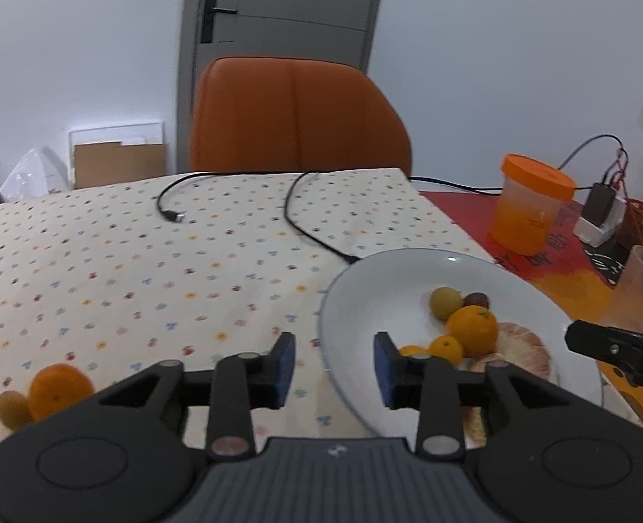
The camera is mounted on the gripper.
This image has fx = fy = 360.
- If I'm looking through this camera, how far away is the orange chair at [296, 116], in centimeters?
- 63.5 cm.
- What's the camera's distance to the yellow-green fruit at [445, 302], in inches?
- 10.4 in.
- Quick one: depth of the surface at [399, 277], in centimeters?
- 28.0 cm.
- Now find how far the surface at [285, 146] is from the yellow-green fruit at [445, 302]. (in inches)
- 18.2 in.
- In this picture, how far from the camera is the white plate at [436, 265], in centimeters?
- 29.3 cm.
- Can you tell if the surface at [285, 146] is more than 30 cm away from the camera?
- Yep.
